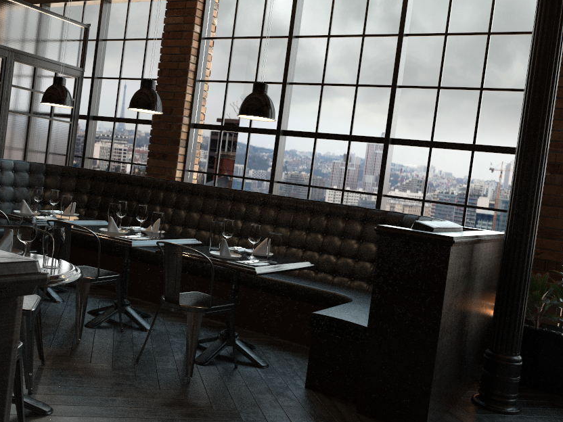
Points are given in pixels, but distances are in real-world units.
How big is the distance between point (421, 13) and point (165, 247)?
3.52 m

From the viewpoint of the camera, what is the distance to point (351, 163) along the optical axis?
6096 millimetres

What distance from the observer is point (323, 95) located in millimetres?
6266

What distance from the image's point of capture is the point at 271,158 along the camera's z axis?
6568 mm

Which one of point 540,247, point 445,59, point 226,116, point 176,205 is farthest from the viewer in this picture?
point 226,116

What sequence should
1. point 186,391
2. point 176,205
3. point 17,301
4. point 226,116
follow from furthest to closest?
point 226,116, point 176,205, point 186,391, point 17,301

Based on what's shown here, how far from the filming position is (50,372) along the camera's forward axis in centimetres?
367

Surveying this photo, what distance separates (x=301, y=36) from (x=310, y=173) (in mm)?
1479

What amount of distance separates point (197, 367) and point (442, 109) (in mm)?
3288

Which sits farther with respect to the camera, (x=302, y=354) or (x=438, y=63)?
(x=438, y=63)

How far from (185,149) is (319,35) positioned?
2.04 metres

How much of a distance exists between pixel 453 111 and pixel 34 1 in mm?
6246

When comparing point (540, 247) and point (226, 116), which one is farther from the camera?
point (226, 116)

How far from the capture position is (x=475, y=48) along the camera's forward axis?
552 centimetres

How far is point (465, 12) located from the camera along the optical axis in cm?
557

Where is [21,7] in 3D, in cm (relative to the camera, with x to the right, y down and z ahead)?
(-306, -240, 696)

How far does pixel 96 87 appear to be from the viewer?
25.9ft

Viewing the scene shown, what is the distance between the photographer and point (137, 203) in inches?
264

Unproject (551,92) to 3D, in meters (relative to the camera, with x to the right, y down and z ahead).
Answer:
(1.79, -0.78, 4.01)

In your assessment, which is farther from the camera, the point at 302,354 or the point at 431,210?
the point at 431,210

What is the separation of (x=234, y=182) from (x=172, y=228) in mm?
910

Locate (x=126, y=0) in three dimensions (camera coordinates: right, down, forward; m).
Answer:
(-2.00, -2.73, 7.68)

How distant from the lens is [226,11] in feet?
22.7
